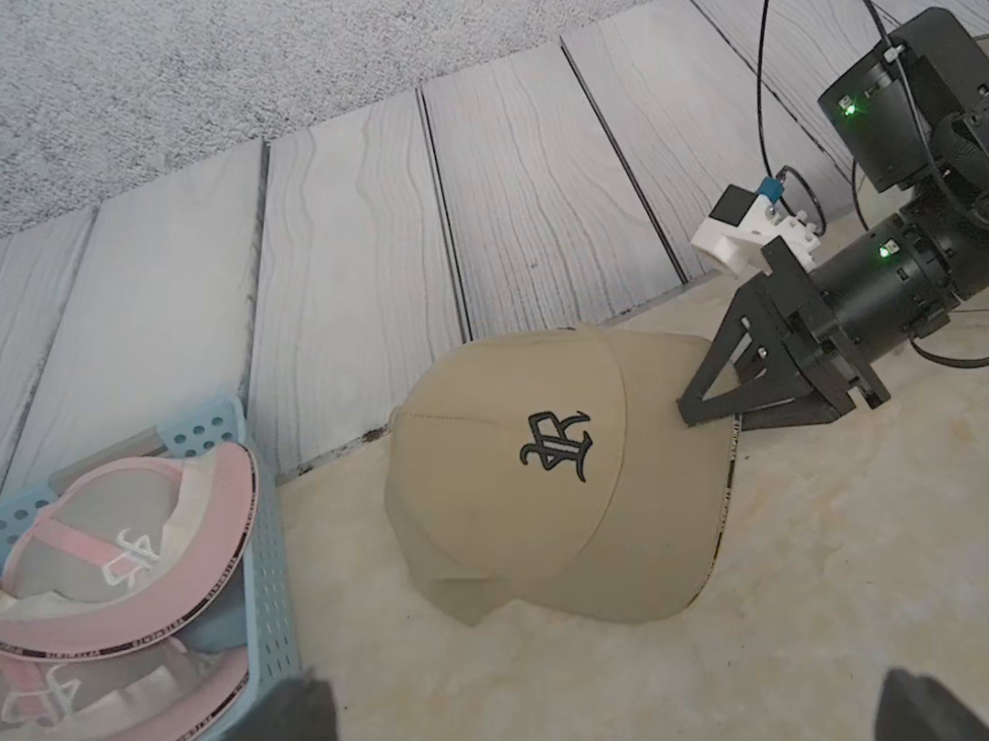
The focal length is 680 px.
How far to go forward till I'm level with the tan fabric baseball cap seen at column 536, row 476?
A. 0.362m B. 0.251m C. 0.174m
B
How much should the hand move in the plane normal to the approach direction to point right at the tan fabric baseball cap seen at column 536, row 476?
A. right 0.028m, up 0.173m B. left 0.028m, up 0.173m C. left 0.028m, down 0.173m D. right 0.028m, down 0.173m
C
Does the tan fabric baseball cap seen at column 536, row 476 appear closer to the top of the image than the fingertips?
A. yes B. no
A
